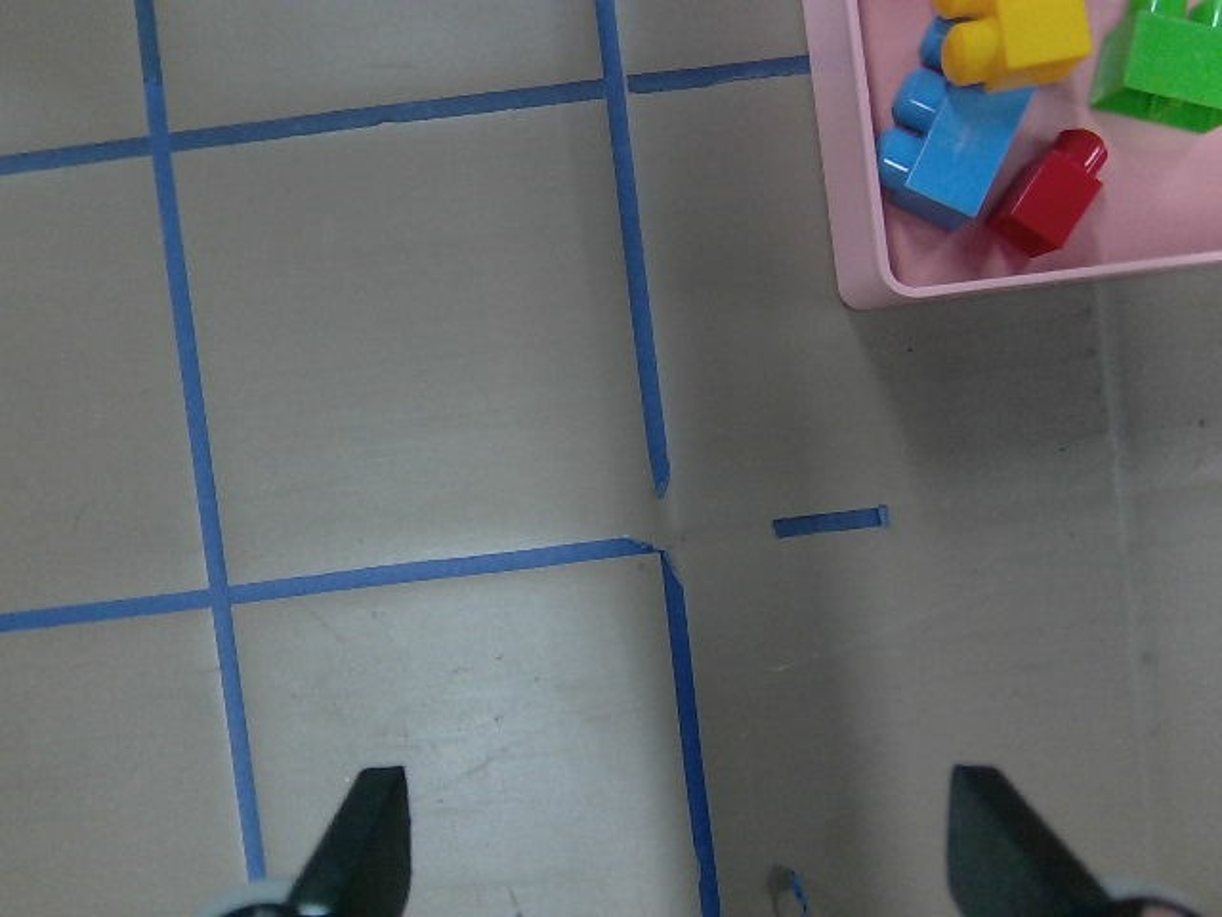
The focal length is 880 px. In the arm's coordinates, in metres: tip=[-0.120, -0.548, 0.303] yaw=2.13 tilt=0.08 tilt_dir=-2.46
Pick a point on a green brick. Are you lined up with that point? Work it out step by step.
Green brick: at (1159, 58)
Going straight down, the gripper lands at: (646, 554)
Error right in the picture ≈ 0.250 m
Error up in the picture ≈ 0.246 m
Picture right, in the arm's axes = (cos(yaw), sin(yaw)) = (cos(2.13), sin(2.13)) = (-0.531, 0.848)
Picture up, in the arm's axes = (-sin(yaw), cos(yaw)) = (-0.848, -0.531)
Move = error right × picture right + error up × picture up = 0.250 × (-0.531, 0.848) + 0.246 × (-0.848, -0.531) = (-0.341, 0.081) m
Goal = tip + move = (-0.120, -0.548) + (-0.341, 0.081) = (-0.461, -0.467) m
Distance to move = √((-0.341)² + 0.081²) = 0.350 m
Lined up (within 0.02 m)? 0.350 ≥ 0.02, so no
